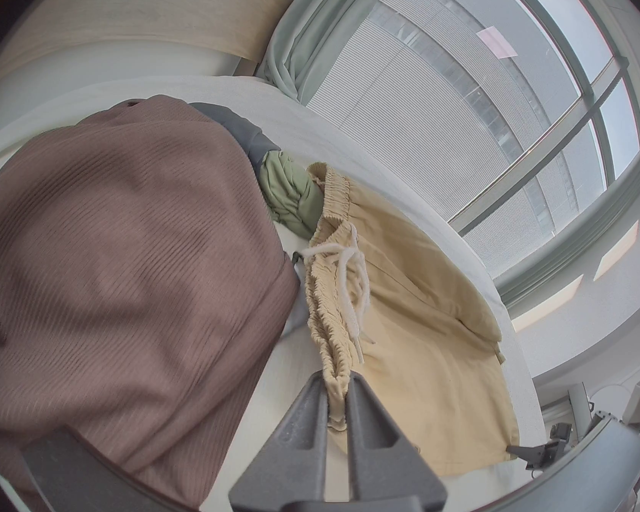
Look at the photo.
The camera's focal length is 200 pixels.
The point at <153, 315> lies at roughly 8.1 centimeters from the camera.
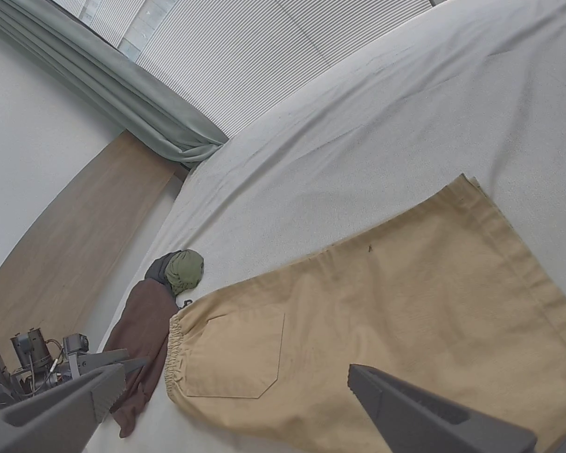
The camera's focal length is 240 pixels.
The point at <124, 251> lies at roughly 96.0 centimeters from the camera.
